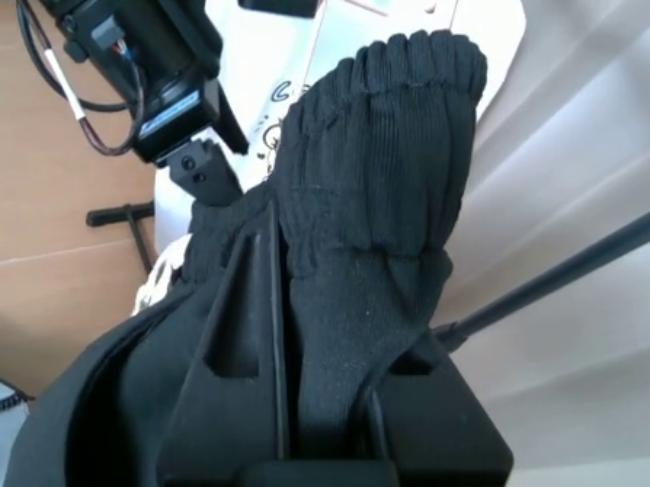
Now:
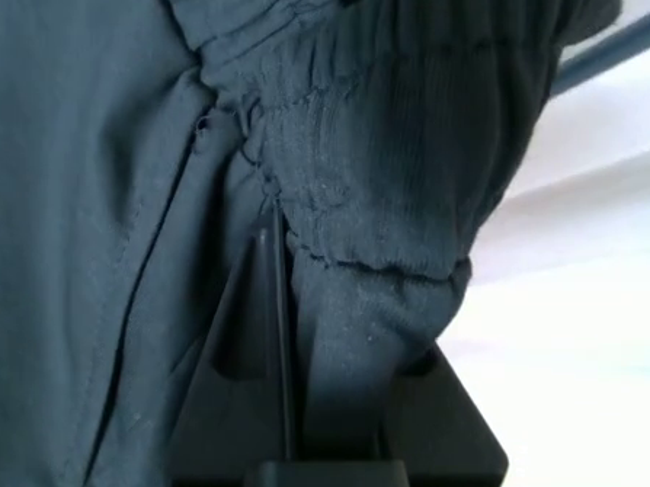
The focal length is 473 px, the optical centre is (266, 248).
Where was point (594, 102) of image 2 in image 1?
[591, 301]
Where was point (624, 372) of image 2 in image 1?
out of view
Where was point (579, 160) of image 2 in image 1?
[594, 350]
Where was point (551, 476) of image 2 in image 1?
out of view
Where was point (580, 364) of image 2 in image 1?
out of view
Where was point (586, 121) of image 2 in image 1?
[590, 316]
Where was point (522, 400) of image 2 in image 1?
out of view
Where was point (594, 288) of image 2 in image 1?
[638, 477]
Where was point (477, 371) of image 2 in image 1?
out of view
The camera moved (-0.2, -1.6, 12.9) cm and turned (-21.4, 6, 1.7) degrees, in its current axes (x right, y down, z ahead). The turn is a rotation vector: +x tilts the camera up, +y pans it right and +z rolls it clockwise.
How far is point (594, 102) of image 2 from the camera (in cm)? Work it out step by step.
Same point in image 1: (591, 301)
Lens distortion: too large to triangulate
Depth ~ 56.1 cm
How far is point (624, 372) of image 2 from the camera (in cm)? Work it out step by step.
Same point in image 1: out of view, so can't triangulate
Depth ~ 68.1 cm
